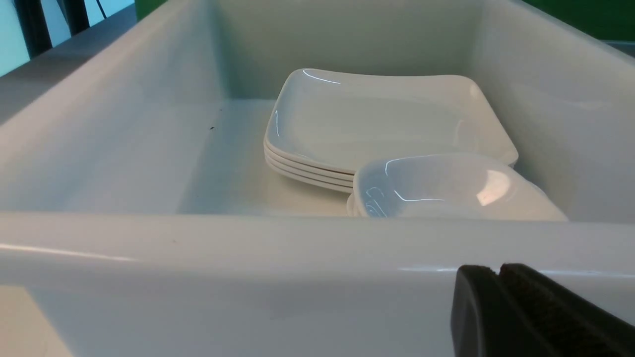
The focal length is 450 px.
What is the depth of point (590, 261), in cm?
14.5
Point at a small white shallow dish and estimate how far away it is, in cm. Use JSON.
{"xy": [446, 185], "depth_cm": 32.8}
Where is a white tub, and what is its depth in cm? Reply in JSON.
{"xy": [248, 283], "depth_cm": 15.0}
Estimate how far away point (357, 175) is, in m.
0.295
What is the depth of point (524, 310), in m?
0.095
